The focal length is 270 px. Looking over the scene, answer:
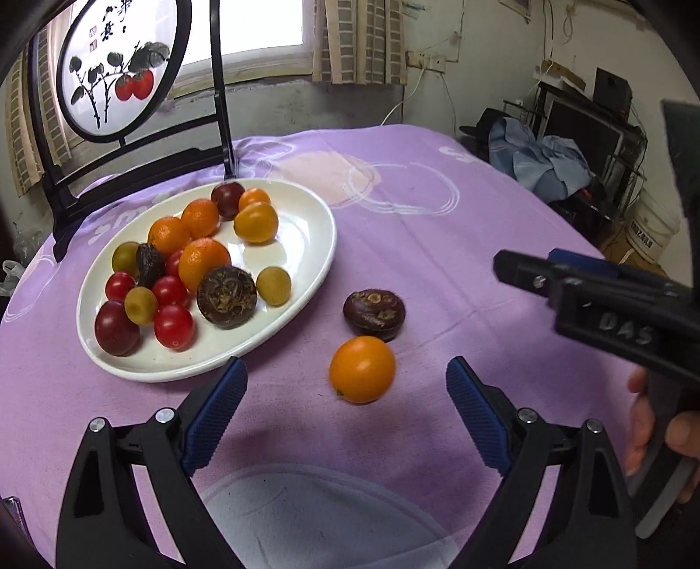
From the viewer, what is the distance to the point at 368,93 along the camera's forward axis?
33.94 inches

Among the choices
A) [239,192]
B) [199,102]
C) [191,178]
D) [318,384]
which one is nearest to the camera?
[318,384]

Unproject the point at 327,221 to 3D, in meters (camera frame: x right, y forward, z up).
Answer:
(-0.016, 0.226, 0.057)

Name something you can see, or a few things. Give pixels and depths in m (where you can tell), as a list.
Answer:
- brown water chestnut [226, 296]
- loose orange [362, 368]: 0.138 m
- black-framed round painted screen [118, 70]
- white oval plate [306, 245]: 0.233 m

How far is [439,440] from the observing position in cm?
13.4

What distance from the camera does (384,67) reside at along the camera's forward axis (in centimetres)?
68.1

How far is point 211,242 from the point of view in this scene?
0.606ft

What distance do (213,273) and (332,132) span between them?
16.57 inches

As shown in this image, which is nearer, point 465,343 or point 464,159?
point 465,343

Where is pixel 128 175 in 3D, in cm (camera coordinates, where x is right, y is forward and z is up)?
(-35.1, 30.0, 18.2)

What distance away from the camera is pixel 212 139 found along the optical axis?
809mm

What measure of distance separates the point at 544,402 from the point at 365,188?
295 millimetres

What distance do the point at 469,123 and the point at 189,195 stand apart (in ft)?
4.305

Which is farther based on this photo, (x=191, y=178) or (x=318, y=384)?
(x=191, y=178)

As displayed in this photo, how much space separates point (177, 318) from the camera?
6.02 inches

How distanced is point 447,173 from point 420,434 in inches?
13.97

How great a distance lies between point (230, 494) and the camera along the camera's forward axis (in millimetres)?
107

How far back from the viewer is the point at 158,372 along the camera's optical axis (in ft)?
0.393
